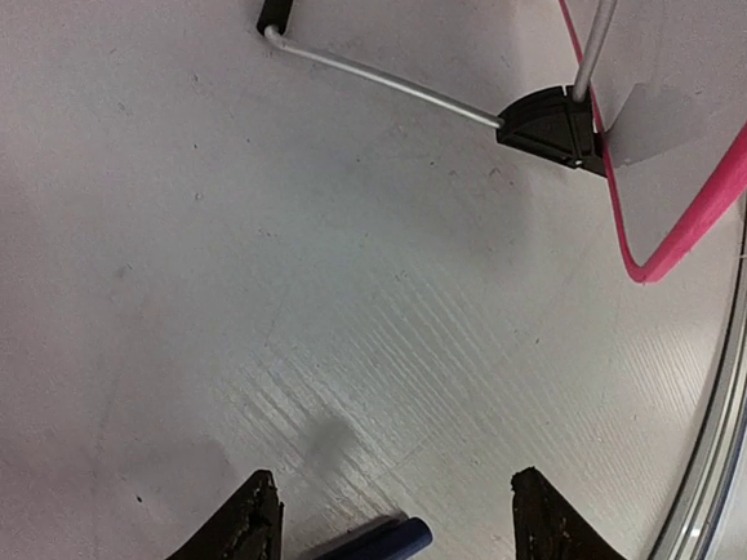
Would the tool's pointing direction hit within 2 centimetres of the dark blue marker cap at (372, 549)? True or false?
false
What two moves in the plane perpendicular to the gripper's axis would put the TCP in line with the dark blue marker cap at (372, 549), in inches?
left 0.4 inches and down 1.8 inches
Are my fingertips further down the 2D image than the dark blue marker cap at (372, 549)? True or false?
false
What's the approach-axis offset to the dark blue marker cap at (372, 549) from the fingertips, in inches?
0.3 inches
